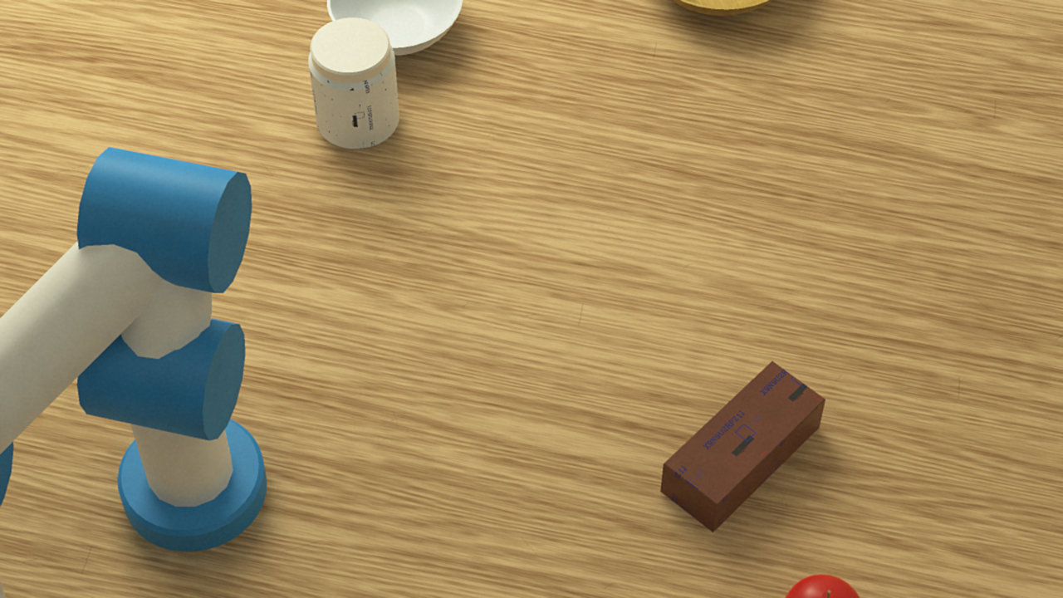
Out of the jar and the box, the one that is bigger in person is the box.
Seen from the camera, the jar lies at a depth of 1.9 meters.
